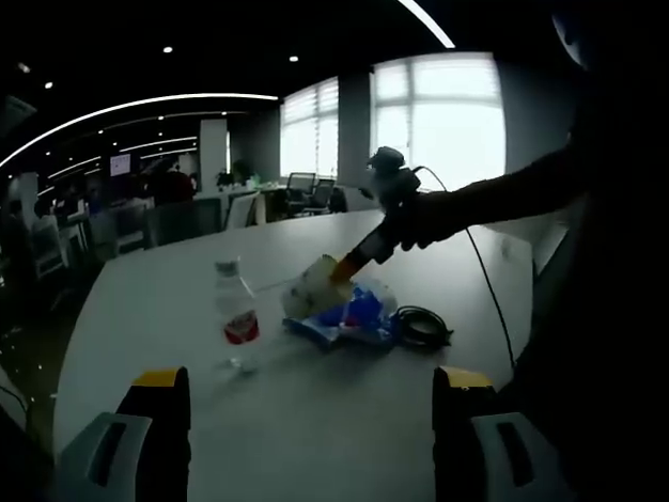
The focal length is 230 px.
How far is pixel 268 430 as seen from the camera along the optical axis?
204mm

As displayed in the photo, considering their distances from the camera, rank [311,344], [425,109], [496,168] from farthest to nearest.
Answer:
1. [425,109]
2. [496,168]
3. [311,344]

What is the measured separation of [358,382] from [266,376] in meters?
0.135

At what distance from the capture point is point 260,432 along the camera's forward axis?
0.661 feet

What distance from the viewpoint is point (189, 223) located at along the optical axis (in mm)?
1100

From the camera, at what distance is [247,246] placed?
2.503 ft

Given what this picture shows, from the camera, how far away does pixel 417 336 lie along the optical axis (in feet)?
1.176

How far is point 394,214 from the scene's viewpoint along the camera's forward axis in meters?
0.261

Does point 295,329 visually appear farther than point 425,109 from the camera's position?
No

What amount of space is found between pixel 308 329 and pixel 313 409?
155 millimetres

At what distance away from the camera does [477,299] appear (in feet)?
1.492

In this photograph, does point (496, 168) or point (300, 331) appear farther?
point (496, 168)

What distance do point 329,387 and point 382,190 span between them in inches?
10.63

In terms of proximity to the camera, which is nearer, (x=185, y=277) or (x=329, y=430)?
(x=329, y=430)

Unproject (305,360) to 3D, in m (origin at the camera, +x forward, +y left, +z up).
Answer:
(0.322, 0.045, -0.171)

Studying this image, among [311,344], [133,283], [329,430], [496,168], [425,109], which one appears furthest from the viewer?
[425,109]

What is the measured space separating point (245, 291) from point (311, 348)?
0.497 ft

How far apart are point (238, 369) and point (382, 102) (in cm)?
299.9

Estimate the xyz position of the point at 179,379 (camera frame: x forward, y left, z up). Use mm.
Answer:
(75, 73, -60)

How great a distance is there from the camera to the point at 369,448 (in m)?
0.186

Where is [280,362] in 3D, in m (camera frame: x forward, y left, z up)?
(0.314, 0.083, -0.173)

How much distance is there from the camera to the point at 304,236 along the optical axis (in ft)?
2.757

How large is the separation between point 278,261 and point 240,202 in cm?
61.3
